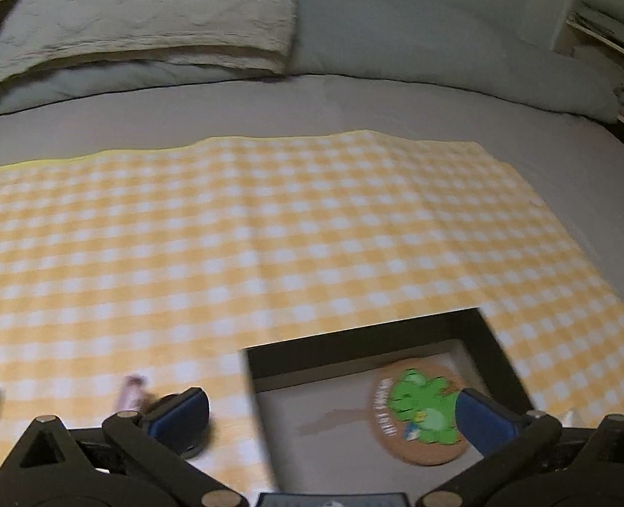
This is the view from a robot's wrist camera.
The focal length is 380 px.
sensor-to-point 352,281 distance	15 inches
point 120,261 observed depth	14 inches
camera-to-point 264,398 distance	11 inches
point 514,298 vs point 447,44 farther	point 447,44
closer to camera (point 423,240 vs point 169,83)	point 423,240
